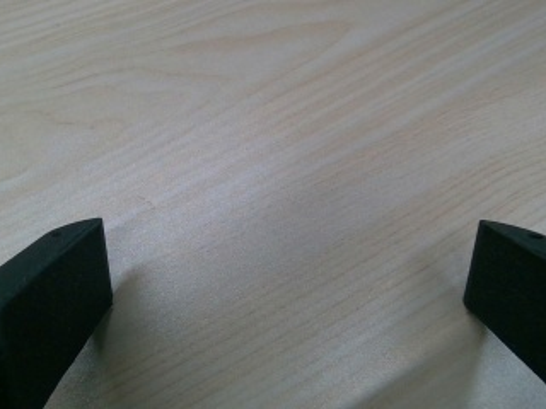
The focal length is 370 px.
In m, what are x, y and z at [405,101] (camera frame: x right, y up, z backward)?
(0.058, 0.045, -0.165)

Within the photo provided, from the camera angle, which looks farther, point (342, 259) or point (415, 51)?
point (415, 51)

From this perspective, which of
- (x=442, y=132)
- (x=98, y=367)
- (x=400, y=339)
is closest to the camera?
(x=98, y=367)

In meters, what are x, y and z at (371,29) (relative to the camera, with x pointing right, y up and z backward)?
(0.049, 0.087, -0.187)

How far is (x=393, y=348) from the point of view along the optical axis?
4.53 inches

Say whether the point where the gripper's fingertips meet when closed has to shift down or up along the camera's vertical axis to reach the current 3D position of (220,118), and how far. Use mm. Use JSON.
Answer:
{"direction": "up", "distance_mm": 44}

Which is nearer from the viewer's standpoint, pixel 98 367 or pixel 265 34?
pixel 98 367

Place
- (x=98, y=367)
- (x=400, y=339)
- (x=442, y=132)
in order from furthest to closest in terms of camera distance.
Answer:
(x=442, y=132)
(x=400, y=339)
(x=98, y=367)

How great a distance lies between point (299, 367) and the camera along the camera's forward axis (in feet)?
0.365

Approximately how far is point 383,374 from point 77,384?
84 millimetres

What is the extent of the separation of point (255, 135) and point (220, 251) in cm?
5.1

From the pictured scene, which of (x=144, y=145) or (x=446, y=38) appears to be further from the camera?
(x=446, y=38)

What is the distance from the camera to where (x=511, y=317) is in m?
0.085

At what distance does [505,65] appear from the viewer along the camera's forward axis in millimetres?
180

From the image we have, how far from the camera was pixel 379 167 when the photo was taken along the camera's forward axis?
0.146 metres

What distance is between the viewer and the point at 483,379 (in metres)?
0.112

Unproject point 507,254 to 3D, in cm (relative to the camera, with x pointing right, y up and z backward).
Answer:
(5.2, -1.1, -8.4)

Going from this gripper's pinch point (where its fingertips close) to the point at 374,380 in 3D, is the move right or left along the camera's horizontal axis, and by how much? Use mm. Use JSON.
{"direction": "right", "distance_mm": 27}

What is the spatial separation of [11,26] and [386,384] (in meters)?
0.225

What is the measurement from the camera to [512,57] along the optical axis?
183 mm

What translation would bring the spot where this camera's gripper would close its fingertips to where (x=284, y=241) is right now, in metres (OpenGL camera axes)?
(0.000, -0.005, -0.015)

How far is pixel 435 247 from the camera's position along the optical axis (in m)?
0.131

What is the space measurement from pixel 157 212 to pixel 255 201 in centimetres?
3.5

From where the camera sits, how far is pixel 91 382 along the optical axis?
0.089 m

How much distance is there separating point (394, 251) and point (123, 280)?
0.300 ft

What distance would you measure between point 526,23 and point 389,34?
0.072 meters

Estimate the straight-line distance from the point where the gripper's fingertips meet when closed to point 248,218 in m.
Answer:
0.022
